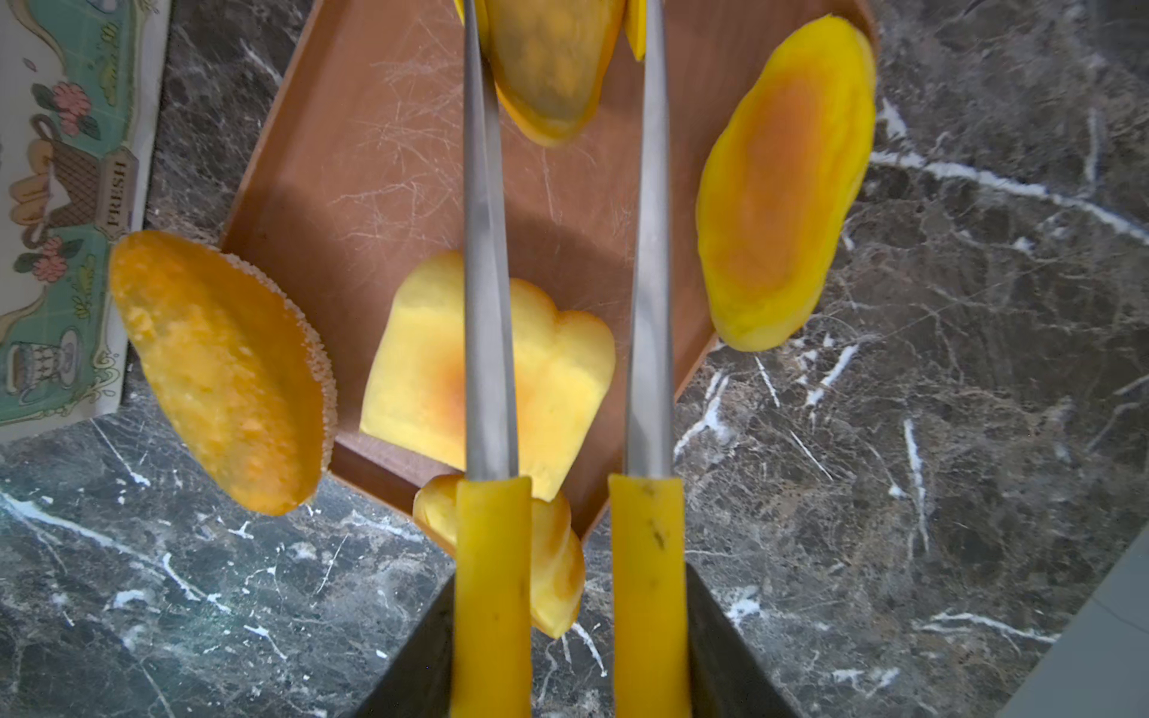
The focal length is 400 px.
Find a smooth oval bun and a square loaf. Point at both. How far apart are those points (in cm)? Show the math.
Smooth oval bun: pixel (783, 186), depth: about 16.0 cm
Square loaf: pixel (560, 385), depth: about 16.3 cm
Offset across the image: about 11.5 cm
Depth offset = 16.3 - 16.0 = 0.3 cm
Straight-line distance = sqrt(offset across the image^2 + depth offset^2) = sqrt(11.5^2 + 0.3^2) = 11.5 cm
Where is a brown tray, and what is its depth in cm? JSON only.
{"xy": [373, 156], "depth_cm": 18.9}
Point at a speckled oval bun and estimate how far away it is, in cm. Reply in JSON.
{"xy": [217, 373], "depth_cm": 15.4}
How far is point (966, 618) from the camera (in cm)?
26.0
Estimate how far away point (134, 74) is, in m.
0.170
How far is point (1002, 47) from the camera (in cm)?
19.4
